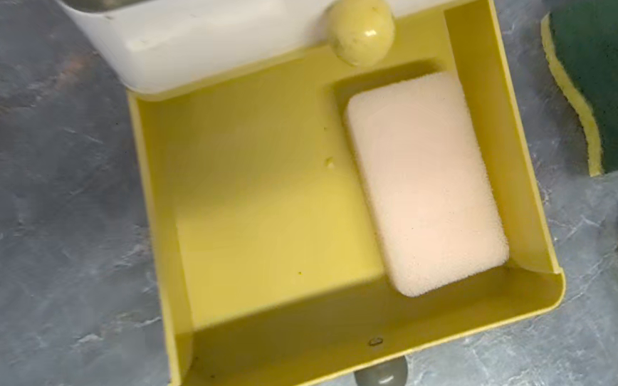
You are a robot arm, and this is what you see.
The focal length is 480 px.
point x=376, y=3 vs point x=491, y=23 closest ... point x=376, y=3
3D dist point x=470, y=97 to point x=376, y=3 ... 13.4 cm
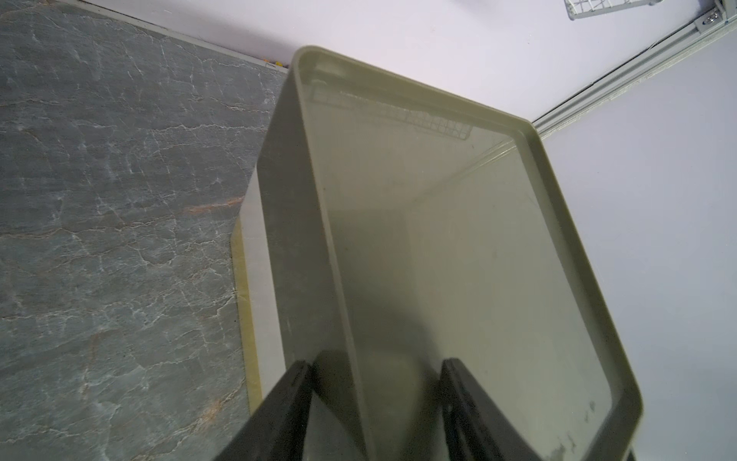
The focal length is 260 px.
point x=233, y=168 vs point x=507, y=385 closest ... point x=507, y=385
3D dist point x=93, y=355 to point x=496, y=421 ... 26.8 cm
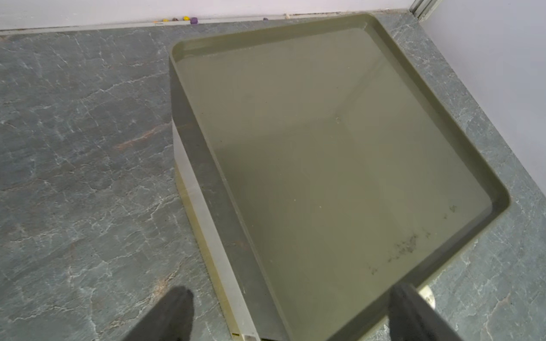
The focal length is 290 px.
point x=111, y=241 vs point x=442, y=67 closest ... point x=111, y=241
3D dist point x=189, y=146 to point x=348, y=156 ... 9.8 cm
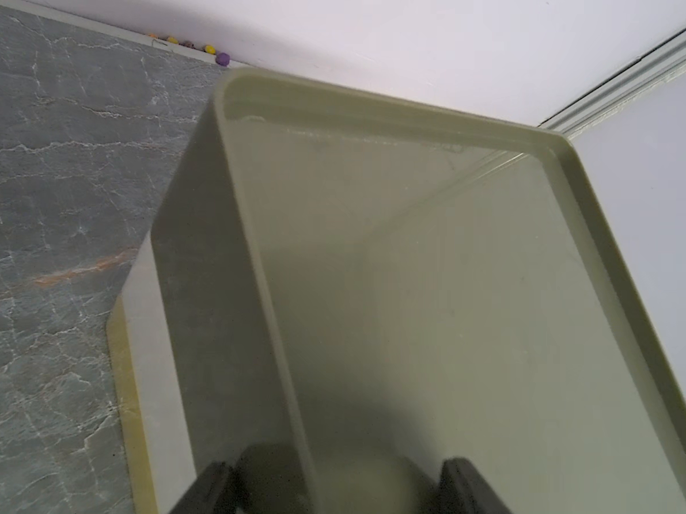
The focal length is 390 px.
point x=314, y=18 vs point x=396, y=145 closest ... point x=396, y=145
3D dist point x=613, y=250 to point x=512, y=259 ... 7.6 cm
